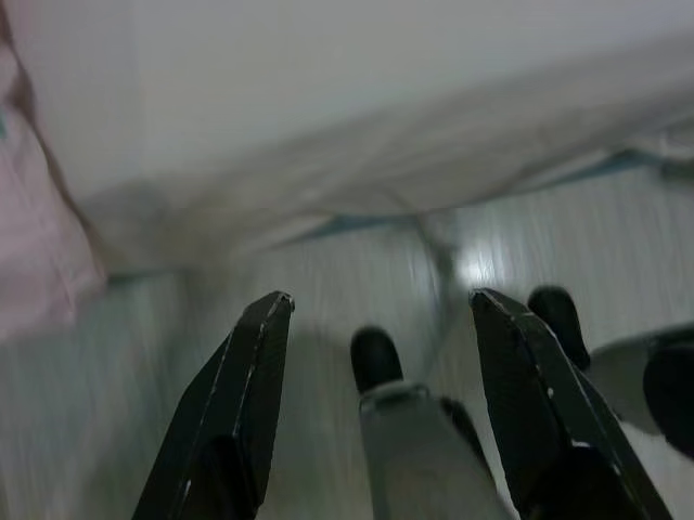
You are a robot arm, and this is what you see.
distance from camera to the surface at (x=394, y=362), in inches? Return JSON.
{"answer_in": 25.0}
Along the viewing direction, how far away is the surface at (x=604, y=82), in inches? Return JSON.
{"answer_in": 9.1}
Compare the depth of the surface at (x=558, y=137) and the surface at (x=75, y=373); which is closer to the camera? Return JSON.
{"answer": "surface at (x=558, y=137)"}
